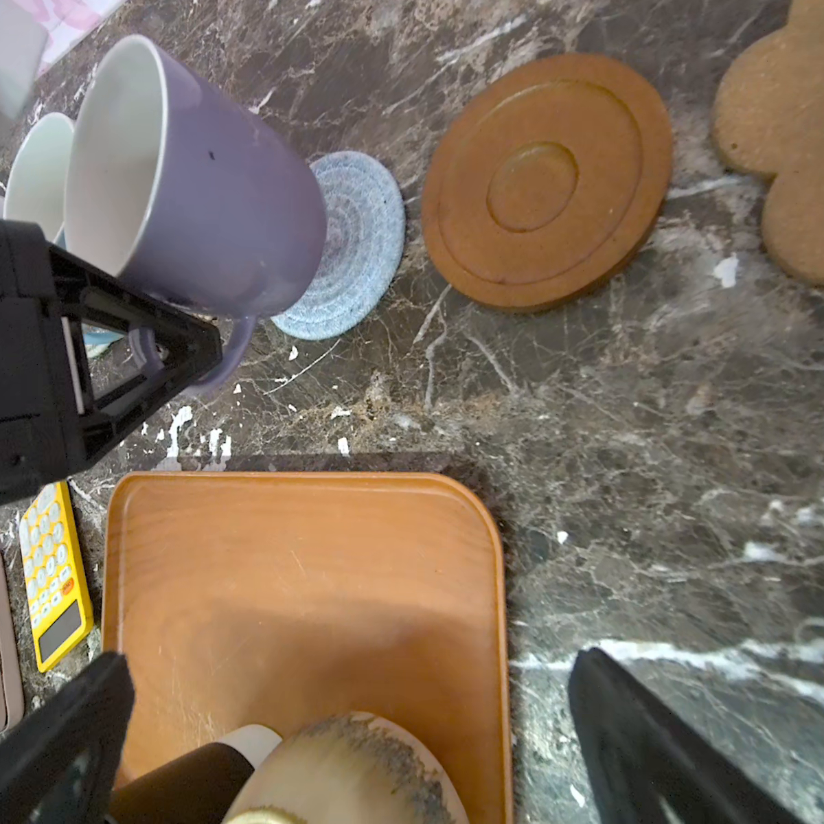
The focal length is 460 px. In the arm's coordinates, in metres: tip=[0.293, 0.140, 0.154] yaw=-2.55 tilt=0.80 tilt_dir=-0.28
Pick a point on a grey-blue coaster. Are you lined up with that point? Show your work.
Grey-blue coaster: pixel (355, 242)
Spot straight below the gripper: (506, 565)
Error right in the picture: about -0.080 m
Error up in the picture: about 0.162 m
Picture right, in the arm's axes = (cos(yaw), sin(yaw)) = (cos(-2.55), sin(-2.55)) = (-0.830, -0.558)
Picture up, in the arm's axes = (-sin(yaw), cos(yaw)) = (0.558, -0.830)
Move = error right * picture right + error up * picture up = -0.080 * (-0.830, -0.558) + 0.162 * (0.558, -0.830) = (0.157, -0.090) m
Target = tip + move = (0.293, 0.140) + (0.157, -0.090) = (0.450, 0.050) m
Distance to move = sqrt(0.157^2 + (-0.090)^2) = 0.181 m
Lined up (within 0.02 m)? 0.181 >= 0.02, so no
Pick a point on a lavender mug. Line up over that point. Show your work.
Lavender mug: pixel (191, 193)
Spot straight below the gripper: (506, 565)
Error right in the picture: about -0.073 m
Error up in the picture: about 0.130 m
Picture right, in the arm's axes = (cos(yaw), sin(yaw)) = (cos(-2.55), sin(-2.55)) = (-0.830, -0.558)
Picture up, in the arm's axes = (-sin(yaw), cos(yaw)) = (0.558, -0.830)
Move = error right * picture right + error up * picture up = -0.073 * (-0.830, -0.558) + 0.130 * (0.558, -0.830) = (0.133, -0.067) m
Target = tip + move = (0.293, 0.140) + (0.133, -0.067) = (0.426, 0.073) m
Distance to move = sqrt(0.133^2 + (-0.067)^2) = 0.149 m
Already lined up (within 0.02 m)? 0.149 >= 0.02, so no
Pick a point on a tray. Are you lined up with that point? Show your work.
Tray: pixel (305, 570)
Spot straight below the gripper: (506, 565)
Error right in the picture: about -0.119 m
Error up in the picture: about -0.016 m
Picture right, in the arm's axes = (cos(yaw), sin(yaw)) = (cos(-2.55), sin(-2.55)) = (-0.830, -0.558)
Picture up, in the arm's axes = (-sin(yaw), cos(yaw)) = (0.558, -0.830)
Move = error right * picture right + error up * picture up = -0.119 * (-0.830, -0.558) + (-0.016) * (0.558, -0.830) = (0.090, 0.080) m
Target = tip + move = (0.293, 0.140) + (0.090, 0.080) = (0.383, 0.220) m
Distance to move = sqrt(0.090^2 + 0.080^2) = 0.120 m
Lined up (within 0.02 m)? 0.120 >= 0.02, so no
